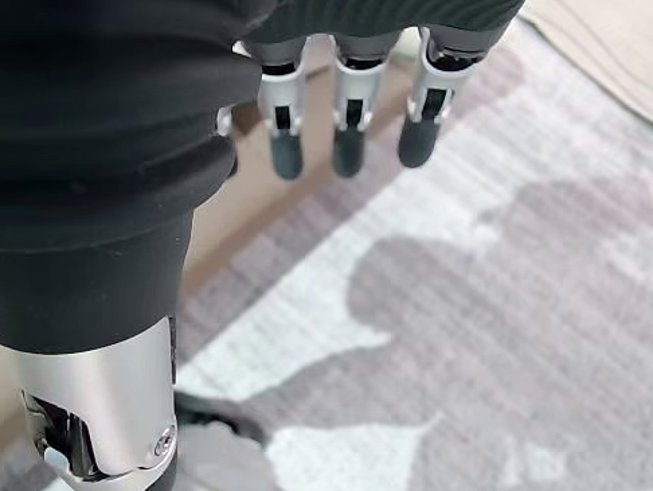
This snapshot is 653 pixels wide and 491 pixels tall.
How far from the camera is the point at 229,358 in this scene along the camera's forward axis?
1.919ft

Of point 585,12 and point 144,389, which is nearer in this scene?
point 144,389

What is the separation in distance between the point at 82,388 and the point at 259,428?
0.549m

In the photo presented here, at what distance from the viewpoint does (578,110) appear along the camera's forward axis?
872 mm

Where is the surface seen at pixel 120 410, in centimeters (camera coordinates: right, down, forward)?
(-3.2, 2.6, 6.2)

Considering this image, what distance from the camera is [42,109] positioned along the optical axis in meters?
0.039

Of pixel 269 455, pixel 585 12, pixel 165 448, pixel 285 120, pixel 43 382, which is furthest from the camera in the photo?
pixel 585 12

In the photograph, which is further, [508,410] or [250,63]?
[508,410]

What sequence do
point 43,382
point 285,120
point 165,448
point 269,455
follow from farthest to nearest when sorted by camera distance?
point 269,455 > point 285,120 > point 165,448 > point 43,382

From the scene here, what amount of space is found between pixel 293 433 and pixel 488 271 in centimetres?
40.2

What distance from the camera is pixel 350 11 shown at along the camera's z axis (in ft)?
0.372

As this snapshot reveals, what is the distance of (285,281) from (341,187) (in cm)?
19.5

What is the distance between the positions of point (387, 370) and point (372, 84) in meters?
0.523

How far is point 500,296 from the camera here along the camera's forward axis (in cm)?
70.1

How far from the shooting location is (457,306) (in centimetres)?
68.2

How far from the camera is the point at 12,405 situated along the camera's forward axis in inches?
13.18

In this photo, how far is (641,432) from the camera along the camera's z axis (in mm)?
642

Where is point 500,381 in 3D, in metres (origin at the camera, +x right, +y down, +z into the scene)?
(0.255, 0.201, 0.641)

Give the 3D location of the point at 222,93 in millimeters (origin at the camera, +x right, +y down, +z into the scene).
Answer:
(-15, -22, 64)

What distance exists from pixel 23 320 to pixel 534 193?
842 millimetres

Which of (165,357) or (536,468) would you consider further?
(536,468)

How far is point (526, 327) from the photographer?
0.685 m

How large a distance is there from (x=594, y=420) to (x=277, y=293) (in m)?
0.493
